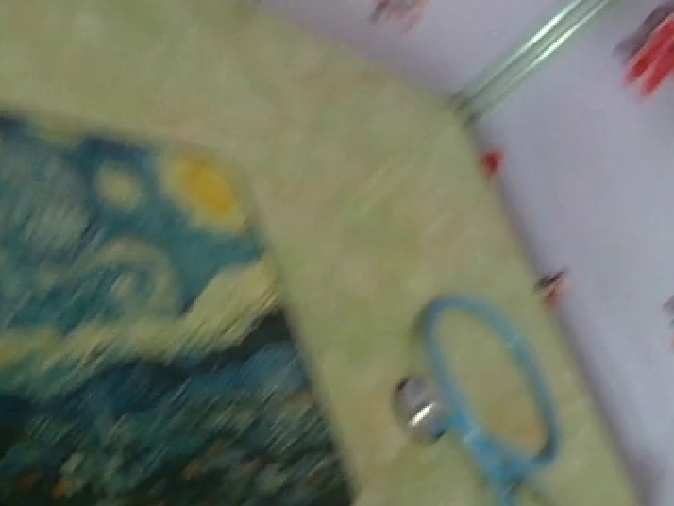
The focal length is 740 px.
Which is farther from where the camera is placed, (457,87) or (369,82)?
(457,87)

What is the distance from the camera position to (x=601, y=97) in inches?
31.85

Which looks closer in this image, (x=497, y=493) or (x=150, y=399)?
(x=150, y=399)

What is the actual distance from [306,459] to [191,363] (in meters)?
0.060

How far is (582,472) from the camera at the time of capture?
1.987 ft

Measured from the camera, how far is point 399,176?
68.1 cm

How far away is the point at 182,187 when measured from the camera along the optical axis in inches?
12.94

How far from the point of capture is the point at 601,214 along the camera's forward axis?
0.787 meters

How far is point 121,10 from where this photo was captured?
531mm

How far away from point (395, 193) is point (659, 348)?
1.010ft

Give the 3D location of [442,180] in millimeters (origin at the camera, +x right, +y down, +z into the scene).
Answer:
(103, -69, 740)

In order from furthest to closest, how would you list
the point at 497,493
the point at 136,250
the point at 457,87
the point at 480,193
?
the point at 457,87
the point at 480,193
the point at 497,493
the point at 136,250

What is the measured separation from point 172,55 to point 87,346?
34.1 cm

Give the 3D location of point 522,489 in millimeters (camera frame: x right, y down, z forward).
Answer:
(134, 172, 526)

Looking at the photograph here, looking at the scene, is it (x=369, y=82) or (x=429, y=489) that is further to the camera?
(x=369, y=82)

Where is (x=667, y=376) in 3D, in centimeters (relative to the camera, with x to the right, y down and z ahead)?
(31.9, 12.0, 71.2)

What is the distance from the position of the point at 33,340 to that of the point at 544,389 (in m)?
0.490

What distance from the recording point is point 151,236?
0.978 ft

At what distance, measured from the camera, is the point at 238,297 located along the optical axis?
312 millimetres

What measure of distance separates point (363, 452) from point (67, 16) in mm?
332

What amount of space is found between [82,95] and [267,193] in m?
0.138

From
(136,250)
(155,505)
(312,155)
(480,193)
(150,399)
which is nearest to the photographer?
(155,505)

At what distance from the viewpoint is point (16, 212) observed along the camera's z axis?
10.23 inches
